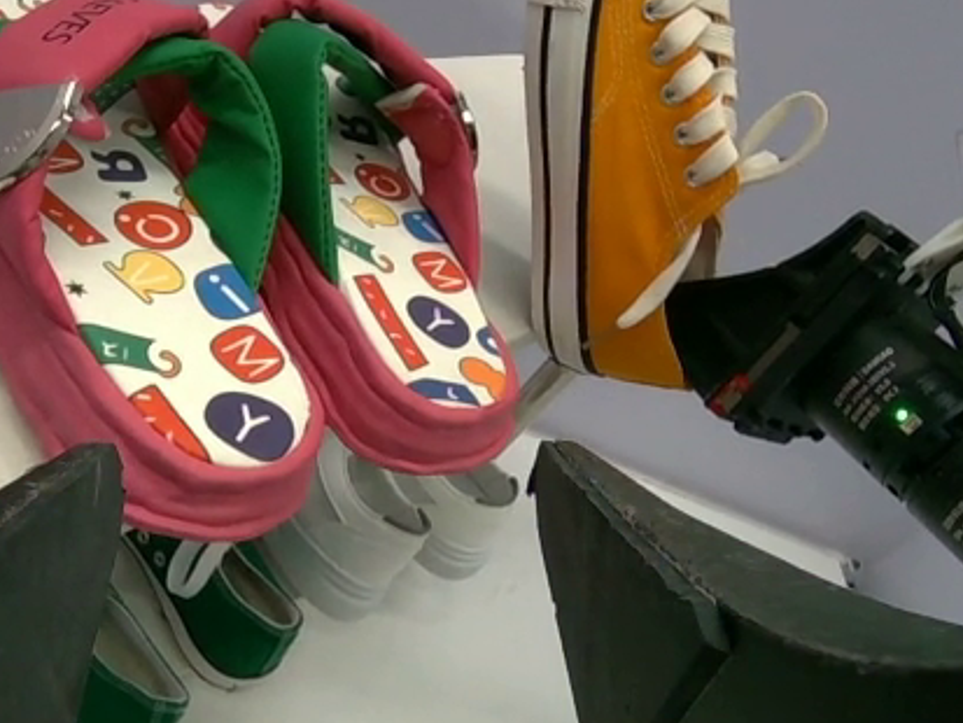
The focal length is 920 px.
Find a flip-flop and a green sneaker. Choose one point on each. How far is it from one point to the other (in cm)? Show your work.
Flip-flop: at (115, 311), depth ~ 26.4 cm
Green sneaker: at (234, 630), depth ~ 51.3 cm
Offset in the image plane ~ 16.7 cm
Depth offset = 51.3 - 26.4 = 24.9 cm
Straight-line distance = sqrt(offset in the image plane**2 + depth offset**2) = sqrt(16.7**2 + 24.9**2) = 30.0 cm
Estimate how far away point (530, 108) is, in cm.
37.4
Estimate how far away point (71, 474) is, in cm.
12.5
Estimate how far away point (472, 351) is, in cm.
32.8
